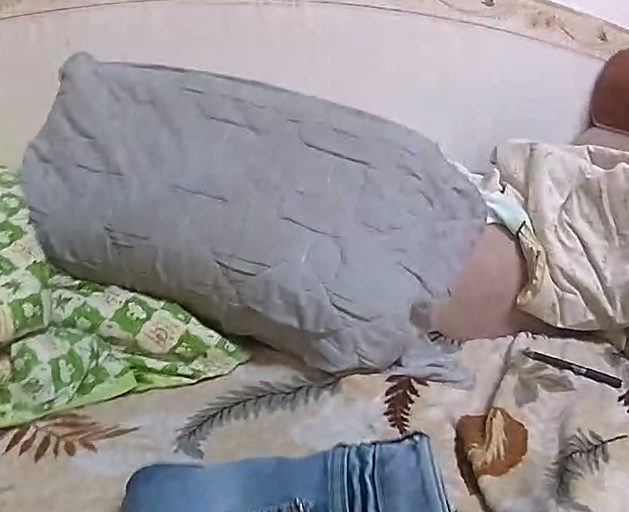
Depth to the spot at (99, 246), please. I need it in cm. Number only.
Answer: 66.2
Work out how far the spot at (51, 16) is from the camera's viewpoint. I need it in cm. Number only.
Answer: 90.1
In this image, which is closer: the spot at (624, 393) or the spot at (394, 62)?
Answer: spot at (624, 393)
quick check: the spot at (252, 479) or the spot at (42, 50) closer to cam?
Answer: spot at (252, 479)
please estimate depth for the spot at (217, 265)
I need it in cm. Number only.
Answer: 65.4
Tell me the distance between the spot at (42, 50) and the spot at (252, 479). I need it in cm. Number only.
Answer: 86.3
